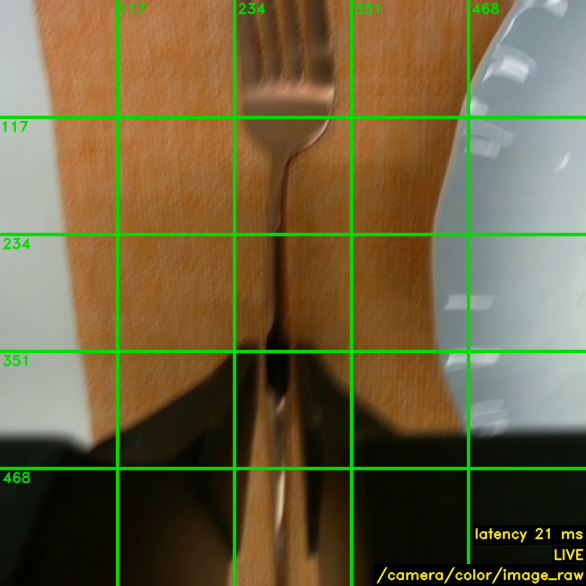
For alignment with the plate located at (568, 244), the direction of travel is right.
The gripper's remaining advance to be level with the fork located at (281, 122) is 1.6 in.
